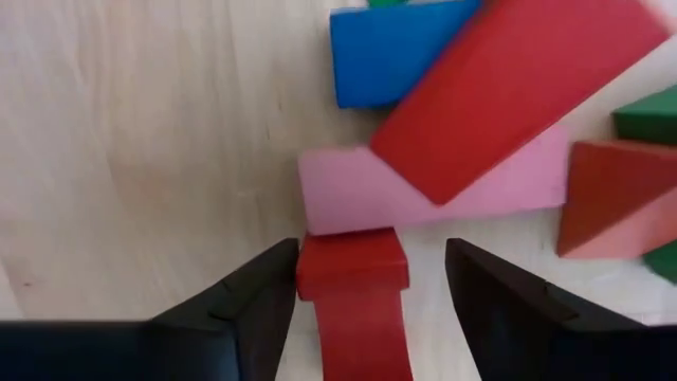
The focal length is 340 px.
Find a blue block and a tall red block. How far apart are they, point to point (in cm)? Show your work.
Blue block: pixel (391, 38), depth: about 8.6 cm
Tall red block: pixel (542, 51), depth: about 7.2 cm
Offset across the image: about 3.1 cm
Depth offset = 8.6 - 7.2 = 1.4 cm
Total distance = sqrt(offset across the image^2 + depth offset^2) = sqrt(3.1^2 + 1.4^2) = 3.4 cm
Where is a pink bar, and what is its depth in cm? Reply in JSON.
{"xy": [358, 196], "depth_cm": 9.6}
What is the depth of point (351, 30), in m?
0.086
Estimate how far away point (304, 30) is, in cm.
9.8
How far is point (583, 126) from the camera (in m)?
0.105
